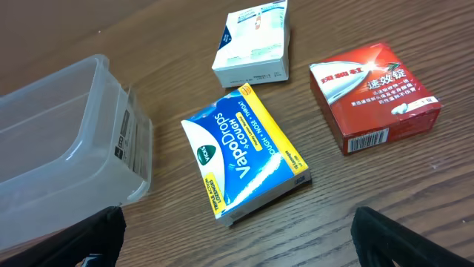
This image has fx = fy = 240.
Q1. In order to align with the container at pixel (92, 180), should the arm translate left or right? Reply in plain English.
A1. Relative to the end effector, the container at pixel (92, 180) falls on the left.

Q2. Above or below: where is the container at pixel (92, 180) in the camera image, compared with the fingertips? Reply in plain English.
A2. In the camera image, the container at pixel (92, 180) is above the fingertips.

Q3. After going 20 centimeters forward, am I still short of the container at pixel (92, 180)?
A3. No.

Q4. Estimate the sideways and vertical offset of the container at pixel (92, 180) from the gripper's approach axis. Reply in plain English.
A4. To line the gripper up with the container at pixel (92, 180) in its own frame, it should move 12.2 centimeters left and 5.1 centimeters down.

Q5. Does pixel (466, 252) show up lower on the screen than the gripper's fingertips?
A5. Yes.

